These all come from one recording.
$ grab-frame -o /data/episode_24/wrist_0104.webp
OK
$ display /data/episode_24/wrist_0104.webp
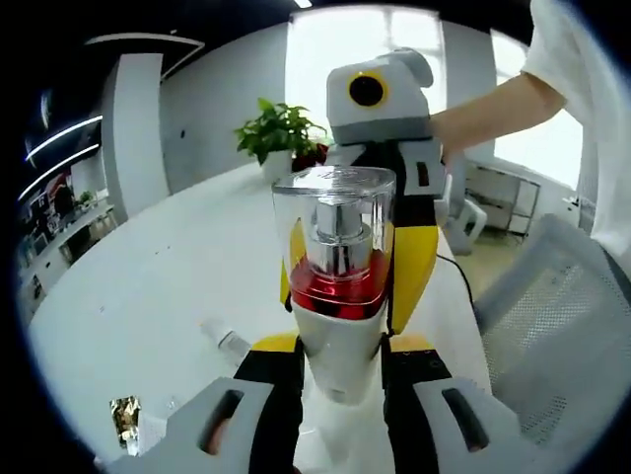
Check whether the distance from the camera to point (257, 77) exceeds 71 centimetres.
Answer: Yep.
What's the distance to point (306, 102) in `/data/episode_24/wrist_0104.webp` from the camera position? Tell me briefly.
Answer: It's roughly 185.3 centimetres from the lens.
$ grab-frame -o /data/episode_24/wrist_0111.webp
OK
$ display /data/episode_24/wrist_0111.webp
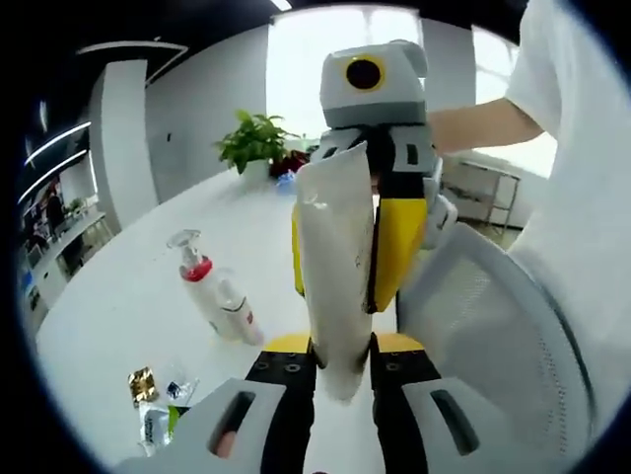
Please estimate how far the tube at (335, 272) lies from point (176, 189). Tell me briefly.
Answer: Close to 340.2 centimetres.
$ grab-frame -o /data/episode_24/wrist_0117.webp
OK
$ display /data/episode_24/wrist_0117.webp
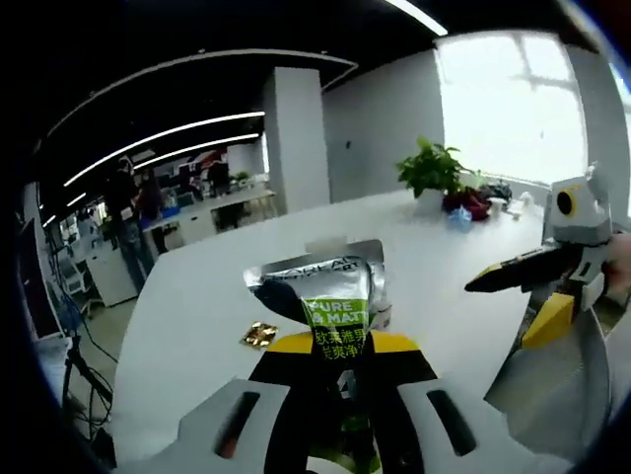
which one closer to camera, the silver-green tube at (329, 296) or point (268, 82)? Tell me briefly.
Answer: Should be the silver-green tube at (329, 296).
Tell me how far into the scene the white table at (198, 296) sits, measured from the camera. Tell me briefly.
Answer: It's about 47.3 centimetres away.
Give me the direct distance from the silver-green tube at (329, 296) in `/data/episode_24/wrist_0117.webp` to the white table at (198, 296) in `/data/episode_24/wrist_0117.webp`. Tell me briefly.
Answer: Looks like 53.0 centimetres.
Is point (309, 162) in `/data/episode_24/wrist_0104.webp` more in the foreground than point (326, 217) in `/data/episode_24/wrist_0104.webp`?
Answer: Nope.
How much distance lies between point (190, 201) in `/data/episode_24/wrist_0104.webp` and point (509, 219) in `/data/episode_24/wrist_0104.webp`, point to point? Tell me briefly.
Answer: It comes to 284.8 centimetres.
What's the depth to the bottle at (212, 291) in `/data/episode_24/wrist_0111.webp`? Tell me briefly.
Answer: 21.8 centimetres, roughly.
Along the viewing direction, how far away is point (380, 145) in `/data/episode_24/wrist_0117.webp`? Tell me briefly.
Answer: Roughly 262.6 centimetres from the viewpoint.
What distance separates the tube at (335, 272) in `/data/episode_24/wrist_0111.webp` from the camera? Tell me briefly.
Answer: It's roughly 7.1 centimetres from the lens.
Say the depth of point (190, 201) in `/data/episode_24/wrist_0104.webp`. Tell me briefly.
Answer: It's about 69.0 centimetres away.
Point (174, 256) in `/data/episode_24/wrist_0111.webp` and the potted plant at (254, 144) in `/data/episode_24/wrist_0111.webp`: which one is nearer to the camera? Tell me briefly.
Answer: Point (174, 256) in `/data/episode_24/wrist_0111.webp`, I think.
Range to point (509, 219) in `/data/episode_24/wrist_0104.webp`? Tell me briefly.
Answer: Somewhere near 178.9 centimetres.
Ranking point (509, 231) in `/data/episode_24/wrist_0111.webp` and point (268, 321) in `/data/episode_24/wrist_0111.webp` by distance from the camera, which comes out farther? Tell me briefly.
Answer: Point (509, 231) in `/data/episode_24/wrist_0111.webp` sits farther back.
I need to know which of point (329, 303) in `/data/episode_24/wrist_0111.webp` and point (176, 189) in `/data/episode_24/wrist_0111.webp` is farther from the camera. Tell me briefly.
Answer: Point (176, 189) in `/data/episode_24/wrist_0111.webp` is the farther one.
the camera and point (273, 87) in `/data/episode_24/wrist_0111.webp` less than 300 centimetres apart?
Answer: Yep.
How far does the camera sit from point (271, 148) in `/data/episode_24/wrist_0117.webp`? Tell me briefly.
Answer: Approximately 262.8 centimetres.
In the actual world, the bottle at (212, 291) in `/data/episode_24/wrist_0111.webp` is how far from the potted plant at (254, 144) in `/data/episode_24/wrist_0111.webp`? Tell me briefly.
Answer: Around 75.1 centimetres, point to point.
